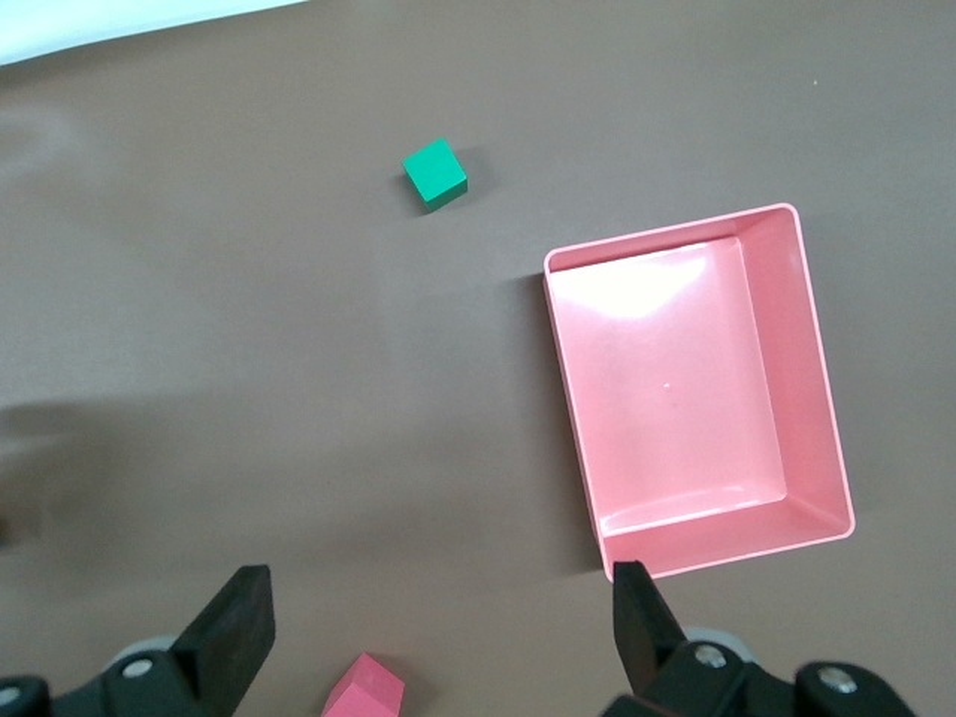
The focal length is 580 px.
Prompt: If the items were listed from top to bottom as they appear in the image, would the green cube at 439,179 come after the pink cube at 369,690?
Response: no

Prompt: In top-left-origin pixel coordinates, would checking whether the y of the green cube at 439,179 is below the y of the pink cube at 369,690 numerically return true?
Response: yes

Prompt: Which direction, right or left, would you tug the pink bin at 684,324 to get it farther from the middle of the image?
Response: right

